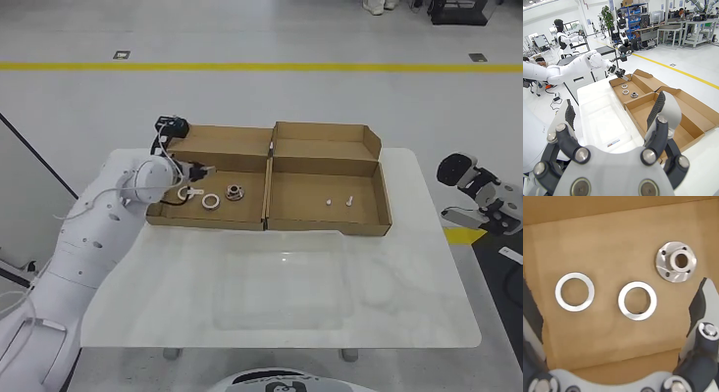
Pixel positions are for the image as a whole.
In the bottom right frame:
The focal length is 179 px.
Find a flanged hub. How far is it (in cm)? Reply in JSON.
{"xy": [674, 261], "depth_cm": 22.4}
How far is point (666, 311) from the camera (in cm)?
24.3
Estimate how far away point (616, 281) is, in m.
0.242
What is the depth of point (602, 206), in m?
0.232
